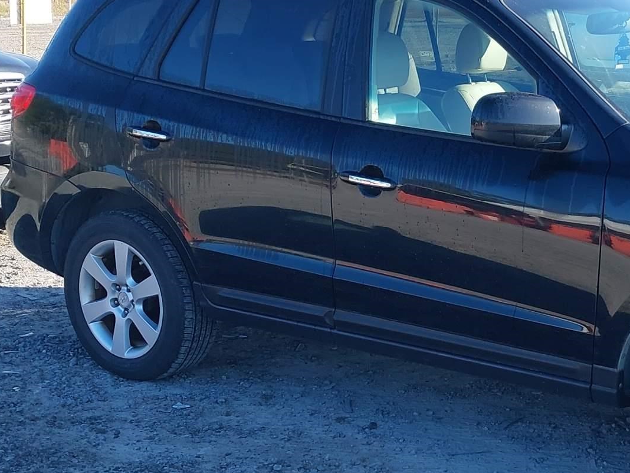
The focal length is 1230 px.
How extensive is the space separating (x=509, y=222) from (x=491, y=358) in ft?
1.73

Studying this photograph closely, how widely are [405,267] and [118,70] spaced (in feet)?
6.05

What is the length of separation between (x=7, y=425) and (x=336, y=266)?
1595mm

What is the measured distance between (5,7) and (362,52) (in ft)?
116

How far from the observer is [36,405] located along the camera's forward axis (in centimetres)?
556

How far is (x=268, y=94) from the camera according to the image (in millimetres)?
5153

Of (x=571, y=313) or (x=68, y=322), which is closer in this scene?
(x=571, y=313)

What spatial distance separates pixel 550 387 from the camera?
14.3 ft

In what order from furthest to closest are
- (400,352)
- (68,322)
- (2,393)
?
(68,322)
(2,393)
(400,352)

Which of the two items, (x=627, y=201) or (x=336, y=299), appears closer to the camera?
(x=627, y=201)

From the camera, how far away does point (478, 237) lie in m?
4.41

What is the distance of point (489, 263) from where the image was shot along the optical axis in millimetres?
4404

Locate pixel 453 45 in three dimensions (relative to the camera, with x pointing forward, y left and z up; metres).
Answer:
(4.69, -0.53, 0.73)

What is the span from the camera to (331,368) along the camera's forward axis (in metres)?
5.88

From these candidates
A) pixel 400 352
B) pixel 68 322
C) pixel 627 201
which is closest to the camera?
pixel 627 201

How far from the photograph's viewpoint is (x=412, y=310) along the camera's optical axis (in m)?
4.68

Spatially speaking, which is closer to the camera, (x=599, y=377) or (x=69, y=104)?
(x=599, y=377)

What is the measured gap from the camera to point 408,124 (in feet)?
15.4

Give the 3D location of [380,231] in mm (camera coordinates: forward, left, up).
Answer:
(4716, -252, 18)

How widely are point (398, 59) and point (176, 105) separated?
1104mm

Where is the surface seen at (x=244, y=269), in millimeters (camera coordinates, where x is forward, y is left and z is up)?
(5228, 290, -140)

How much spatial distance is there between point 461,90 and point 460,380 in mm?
1591

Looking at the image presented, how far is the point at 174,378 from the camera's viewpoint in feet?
18.9
